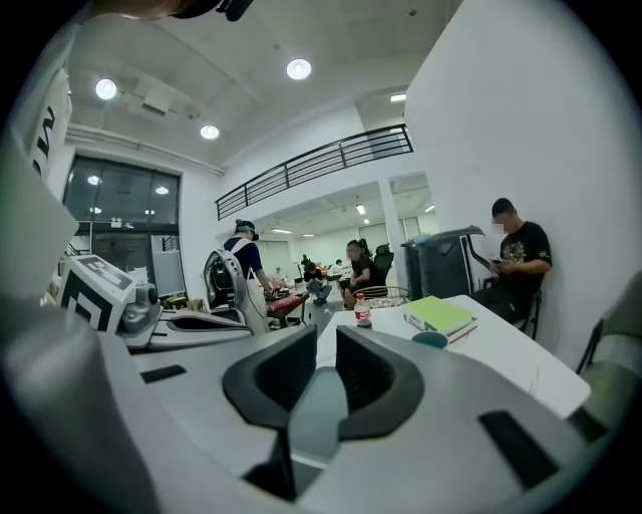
Along the viewing direction, how far away is the point at x=329, y=187?
(A) 488 centimetres
(B) 205 centimetres
(C) 754 centimetres
(D) 316 centimetres
Answer: D
Compute the depth of the point at x=323, y=307 in camera coordinates.
(A) 314 centimetres
(B) 665 centimetres
(C) 1407 centimetres
(D) 149 centimetres
Answer: A
Relative to the camera, is the point at x=323, y=138 nearer than the point at x=370, y=166?
(A) Yes
(B) No
Answer: B
How far does the point at x=329, y=187 sit from the point at x=443, y=136?
(A) 231 centimetres
(B) 380 centimetres
(C) 140 centimetres
(D) 625 centimetres
Answer: A
Please determine how far apart the point at x=323, y=307 and the point at x=430, y=331 are.
(A) 468 centimetres
(B) 304 centimetres
Answer: B
Compare the point at x=442, y=241 with the point at x=443, y=136: which one is closer to the camera?
(A) the point at x=443, y=136
(B) the point at x=442, y=241
Answer: B
Distance of the point at x=430, y=331 from the lens?
(A) 80 centimetres
(B) 47 centimetres
(C) 16 centimetres
(D) 28 centimetres
Answer: D
